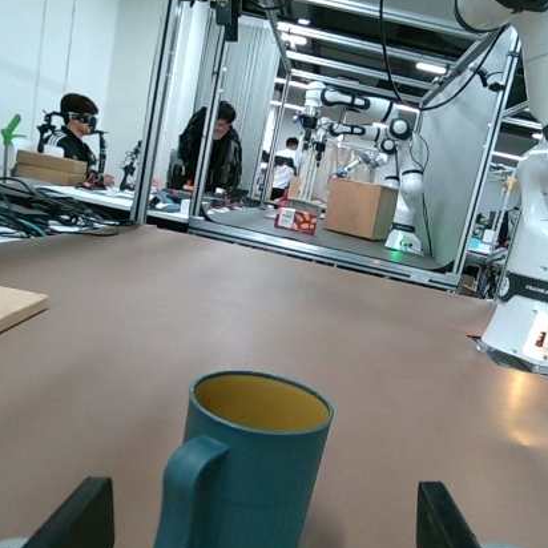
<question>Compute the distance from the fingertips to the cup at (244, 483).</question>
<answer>9.4 cm</answer>
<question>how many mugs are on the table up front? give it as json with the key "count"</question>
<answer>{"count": 1}</answer>
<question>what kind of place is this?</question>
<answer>a robotics lab or workshop</answer>
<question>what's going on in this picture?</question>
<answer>a teal mug with a yellow inside sits on a brown table between gripper fingers, with robot arms and a few people in the background.</answer>
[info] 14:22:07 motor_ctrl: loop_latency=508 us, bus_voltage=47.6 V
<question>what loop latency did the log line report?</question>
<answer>508 us</answer>
